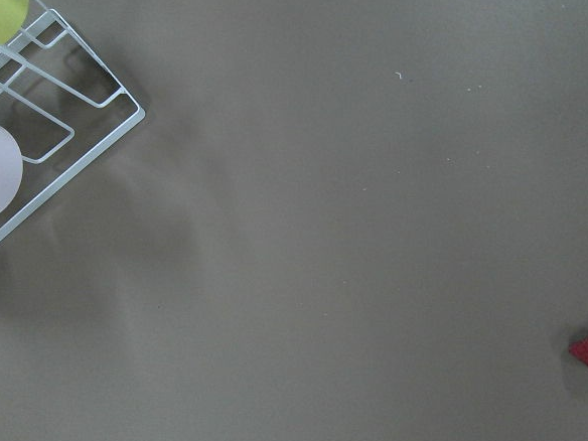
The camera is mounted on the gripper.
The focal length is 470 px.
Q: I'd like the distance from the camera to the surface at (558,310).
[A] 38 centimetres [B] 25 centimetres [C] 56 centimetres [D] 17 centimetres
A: [A]
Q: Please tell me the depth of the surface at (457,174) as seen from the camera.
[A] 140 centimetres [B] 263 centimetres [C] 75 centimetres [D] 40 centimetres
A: [D]
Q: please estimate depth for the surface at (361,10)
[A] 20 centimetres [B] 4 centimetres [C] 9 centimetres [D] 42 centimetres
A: [D]
